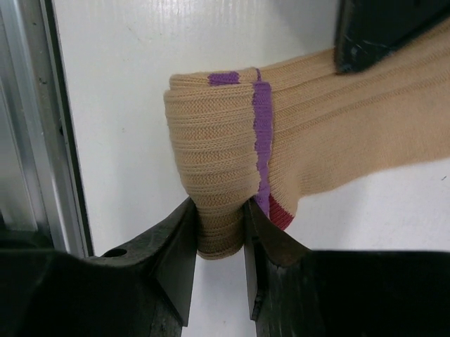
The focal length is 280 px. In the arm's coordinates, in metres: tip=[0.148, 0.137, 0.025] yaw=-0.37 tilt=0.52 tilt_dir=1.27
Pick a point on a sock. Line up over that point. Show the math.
Sock: at (282, 133)
Going straight down, the gripper lands at: (220, 201)
Gap right in the image ≈ 0.031 m
Gap up in the image ≈ 0.036 m
Image right, in the arm's axes = (cos(yaw), sin(yaw)) = (cos(-0.37), sin(-0.37)) = (0.932, -0.362)
Image up, in the arm's axes = (-sin(yaw), cos(yaw)) = (0.362, 0.932)
Move = gap right * image right + gap up * image up = 0.031 * (0.932, -0.362) + 0.036 * (0.362, 0.932) = (0.042, 0.022) m
Target = tip + move = (0.148, 0.137) + (0.042, 0.022) = (0.190, 0.159) m
Length of the move = sqrt(0.042^2 + 0.022^2) = 0.047 m
Lined up to begin with (within 0.02 m)? 0.047 >= 0.02, so no
